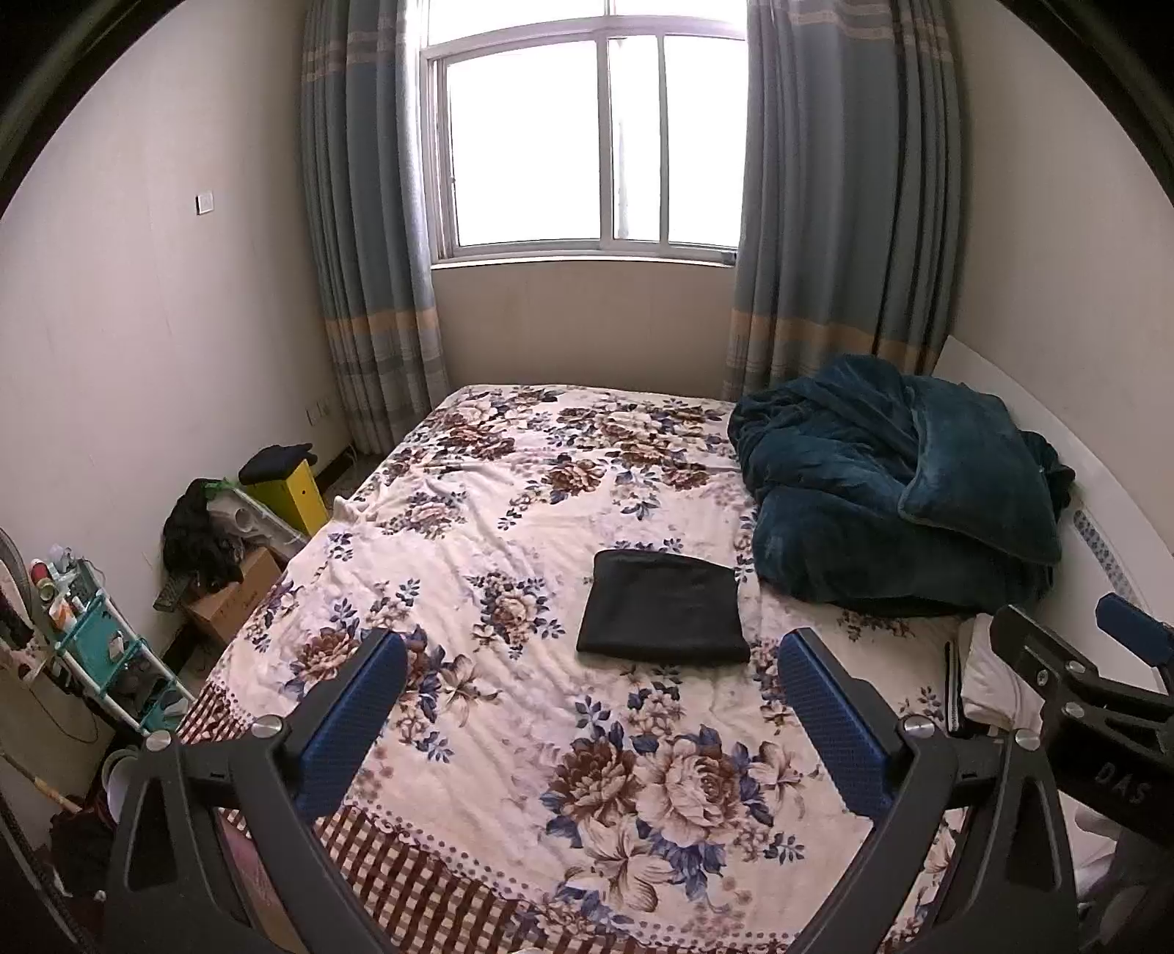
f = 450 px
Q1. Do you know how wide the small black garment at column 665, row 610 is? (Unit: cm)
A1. Approx. 30 cm

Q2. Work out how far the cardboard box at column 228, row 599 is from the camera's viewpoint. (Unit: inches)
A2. Approx. 45 in

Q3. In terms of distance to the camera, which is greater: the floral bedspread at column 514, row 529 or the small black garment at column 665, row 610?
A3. The floral bedspread

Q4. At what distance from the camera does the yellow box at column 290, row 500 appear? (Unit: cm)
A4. Approx. 153 cm

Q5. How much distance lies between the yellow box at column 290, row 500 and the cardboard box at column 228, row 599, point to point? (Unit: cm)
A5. Approx. 51 cm

